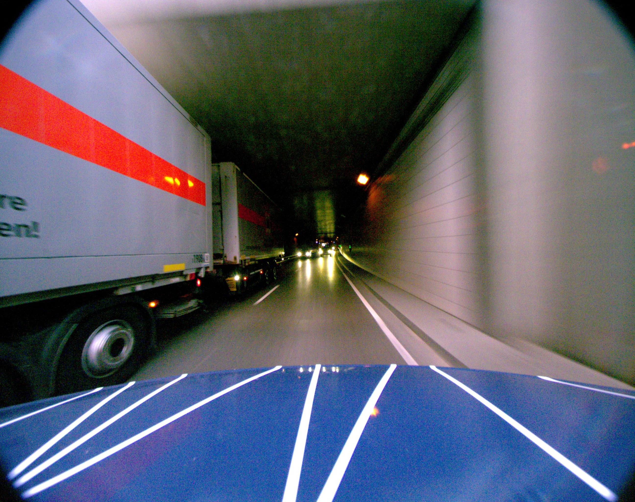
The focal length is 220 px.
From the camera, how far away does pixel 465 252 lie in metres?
3.60

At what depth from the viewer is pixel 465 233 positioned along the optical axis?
359 centimetres

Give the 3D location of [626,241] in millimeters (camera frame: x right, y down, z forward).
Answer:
(2308, -88, 1671)

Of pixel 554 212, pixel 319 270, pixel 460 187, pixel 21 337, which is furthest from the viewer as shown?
pixel 319 270

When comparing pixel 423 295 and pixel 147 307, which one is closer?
pixel 147 307

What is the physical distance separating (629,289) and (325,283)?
9004 mm

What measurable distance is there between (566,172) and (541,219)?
50 cm

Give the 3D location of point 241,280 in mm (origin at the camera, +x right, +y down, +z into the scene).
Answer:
(-2344, 811, 6731)

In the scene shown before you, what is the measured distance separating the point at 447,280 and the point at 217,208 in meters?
5.75

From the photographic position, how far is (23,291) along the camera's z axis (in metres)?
1.69

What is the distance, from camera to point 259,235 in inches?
323

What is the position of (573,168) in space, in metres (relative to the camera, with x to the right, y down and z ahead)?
(2.24, -0.75, 1.96)

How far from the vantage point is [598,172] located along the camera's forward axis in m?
1.80

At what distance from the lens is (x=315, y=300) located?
709 centimetres

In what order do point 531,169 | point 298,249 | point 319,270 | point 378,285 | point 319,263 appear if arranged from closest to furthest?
point 531,169, point 378,285, point 319,270, point 319,263, point 298,249

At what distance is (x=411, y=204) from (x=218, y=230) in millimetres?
5091

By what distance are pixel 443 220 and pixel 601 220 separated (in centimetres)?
241

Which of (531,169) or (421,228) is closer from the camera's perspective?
(531,169)

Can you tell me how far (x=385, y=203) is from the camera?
7.73 m

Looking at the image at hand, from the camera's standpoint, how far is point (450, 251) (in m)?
4.04

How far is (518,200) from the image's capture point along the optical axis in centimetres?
257

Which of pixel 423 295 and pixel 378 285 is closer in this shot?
pixel 423 295

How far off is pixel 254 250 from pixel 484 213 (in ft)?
20.8
